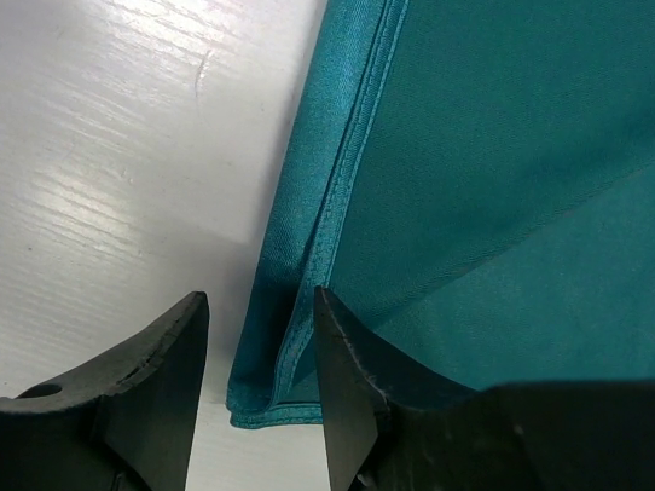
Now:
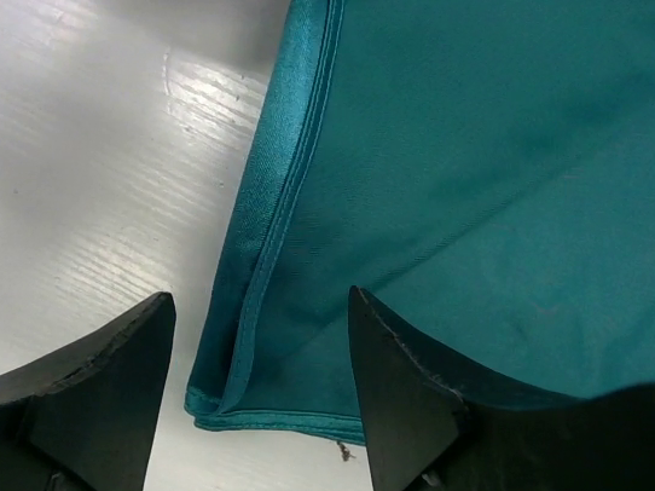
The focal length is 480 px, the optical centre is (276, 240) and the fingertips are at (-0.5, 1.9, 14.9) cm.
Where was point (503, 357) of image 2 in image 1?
[554, 351]
